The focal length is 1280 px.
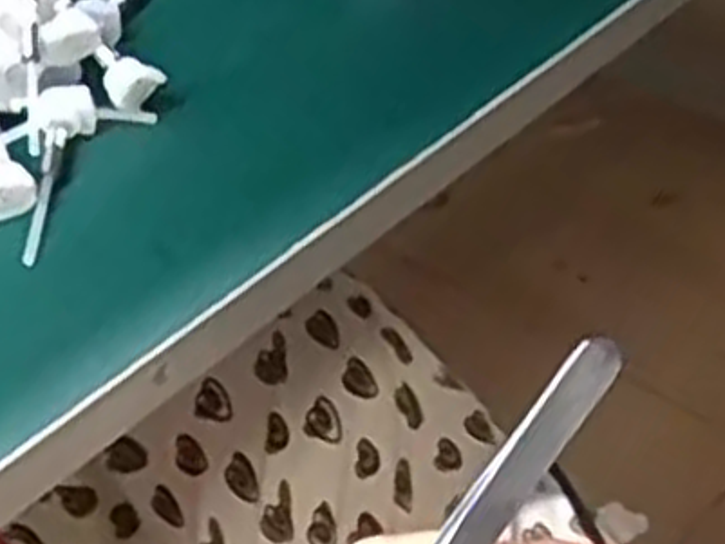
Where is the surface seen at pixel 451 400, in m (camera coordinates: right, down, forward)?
(0.037, 0.053, 0.537)

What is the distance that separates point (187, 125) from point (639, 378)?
899mm

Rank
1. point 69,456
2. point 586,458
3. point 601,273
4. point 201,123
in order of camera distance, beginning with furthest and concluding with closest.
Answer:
point 601,273, point 586,458, point 201,123, point 69,456

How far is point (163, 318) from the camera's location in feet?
1.157

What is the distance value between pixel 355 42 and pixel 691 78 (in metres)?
0.905

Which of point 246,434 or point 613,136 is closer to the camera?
point 246,434

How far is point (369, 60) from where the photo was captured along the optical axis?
1.467 feet

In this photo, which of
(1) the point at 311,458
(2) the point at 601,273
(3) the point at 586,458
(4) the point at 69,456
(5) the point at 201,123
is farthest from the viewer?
(2) the point at 601,273

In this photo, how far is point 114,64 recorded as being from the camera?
0.415m

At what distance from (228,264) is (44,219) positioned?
5.8 cm

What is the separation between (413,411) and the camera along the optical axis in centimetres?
51.6

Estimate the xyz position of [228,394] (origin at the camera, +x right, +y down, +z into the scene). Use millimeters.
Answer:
(-55, 50, 522)

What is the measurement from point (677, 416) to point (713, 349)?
9.9cm

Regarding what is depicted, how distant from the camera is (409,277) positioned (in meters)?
1.386

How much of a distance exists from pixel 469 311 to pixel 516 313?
5.4 centimetres

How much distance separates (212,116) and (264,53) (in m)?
0.044

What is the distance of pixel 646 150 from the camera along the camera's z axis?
4.541 feet

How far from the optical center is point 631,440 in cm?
120.9

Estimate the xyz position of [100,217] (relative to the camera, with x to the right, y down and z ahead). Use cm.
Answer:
(-7.9, -1.6, 38.1)

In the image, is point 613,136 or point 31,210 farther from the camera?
point 613,136

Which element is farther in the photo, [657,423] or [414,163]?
[657,423]

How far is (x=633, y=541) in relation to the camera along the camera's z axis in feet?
3.752

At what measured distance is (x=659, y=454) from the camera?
3.950 ft
